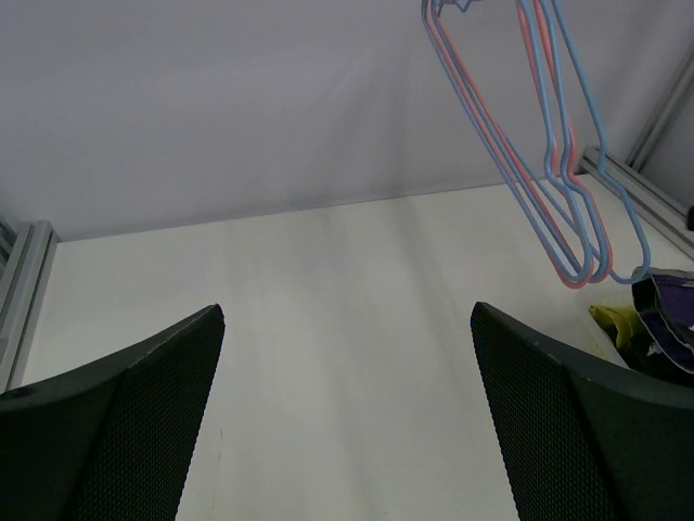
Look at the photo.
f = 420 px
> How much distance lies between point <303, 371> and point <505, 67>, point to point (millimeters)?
distance from point <303, 371> to point <505, 67> is roughly 565 mm
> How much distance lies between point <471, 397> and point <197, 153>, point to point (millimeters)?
distance from point <471, 397> to point <197, 153> is roughly 527 mm
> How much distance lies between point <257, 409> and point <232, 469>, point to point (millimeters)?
distance from point <257, 409> to point <232, 469> is roughly 70 mm
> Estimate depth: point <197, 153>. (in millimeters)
The depth of point <197, 153> is 654 mm.
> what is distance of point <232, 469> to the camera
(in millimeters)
Looking through the camera, point <232, 469> is about 453 mm away.
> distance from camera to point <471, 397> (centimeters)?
Relative to the camera, point <471, 397> sits at a depth of 51.3 cm.
